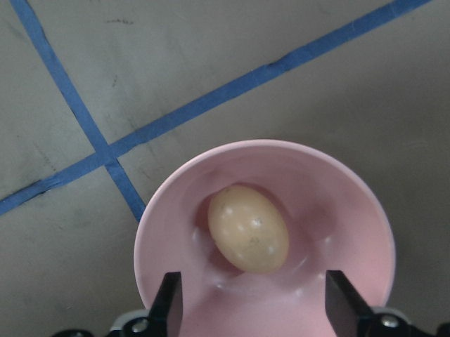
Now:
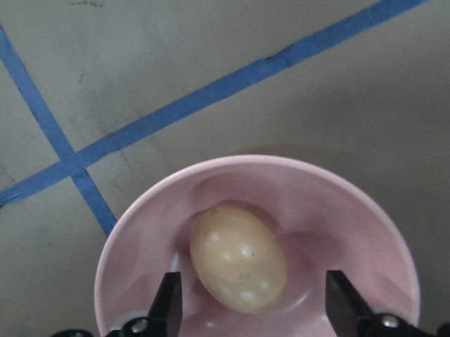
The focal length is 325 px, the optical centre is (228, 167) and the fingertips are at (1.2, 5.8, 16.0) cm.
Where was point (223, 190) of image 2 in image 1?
[235, 172]
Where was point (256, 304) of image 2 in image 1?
[264, 264]
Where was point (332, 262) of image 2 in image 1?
[326, 234]
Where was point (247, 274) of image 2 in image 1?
[256, 239]
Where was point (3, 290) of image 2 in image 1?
[43, 265]
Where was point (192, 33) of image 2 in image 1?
[207, 44]
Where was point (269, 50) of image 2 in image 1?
[271, 58]
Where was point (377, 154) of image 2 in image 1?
[363, 141]
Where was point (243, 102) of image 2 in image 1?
[250, 100]
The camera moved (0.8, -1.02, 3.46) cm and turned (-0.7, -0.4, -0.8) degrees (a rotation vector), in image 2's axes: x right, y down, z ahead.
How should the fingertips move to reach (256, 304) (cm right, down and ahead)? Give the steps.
Match in image 1: (264, 264)
Lens distortion: small
With the camera's turn undone = (264, 264) rotated by (0.7, 0.4, 0.8) degrees = (265, 260)
Parallax in y = 260 - 304 = -44 px
Pixels from centre = 260 - 167 = 93 px
Depth = (focal length * move down - pixels from centre * move ahead) / parallax = (325 * (-1.02) - 93 * 3.46) / (-44) = (-331.5 - 321.78) / (-44) = -653.28 / (-44) = 14.8 cm
Right of the camera = (x - centre x) * depth / focal length = (256 - 228) * 14.8 / 325 = 1.3 cm
Down from the camera = (y - centre y) * depth / focal length = (304 - 167) * 14.8 / 325 = 6.2 cm
From the fingertips = (right, down, depth) - fingertips = (1.3, 6.2, 14.8) - (1.2, 5.8, 16.0) = (0.1, 0.4, -1.2) cm
Between the fingers? yes
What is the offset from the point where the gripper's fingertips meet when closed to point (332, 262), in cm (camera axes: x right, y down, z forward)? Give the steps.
Match in image 1: (326, 234)
Lens distortion: small
With the camera's turn undone = (326, 234) rotated by (0.7, 0.4, 0.8) degrees = (327, 231)
Parallax in y = 231 - 262 = -31 px
Pixels from centre = 231 - 167 = 64 px
Depth = (focal length * move down - pixels from centre * move ahead) / parallax = (325 * (-1.02) - 64 * 3.46) / (-31) = (-331.5 - 221.44) / (-31) = -552.94 / (-31) = 17.8 cm
Right of the camera = (x - centre x) * depth / focal length = (332 - 228) * 17.8 / 325 = 5.7 cm
Down from the camera = (y - centre y) * depth / focal length = (262 - 167) * 17.8 / 325 = 5.2 cm
From the fingertips = (right, down, depth) - fingertips = (5.7, 5.2, 17.8) - (1.2, 5.8, 16.0) = (4.5, -0.6, 1.8) cm
Between the fingers? no
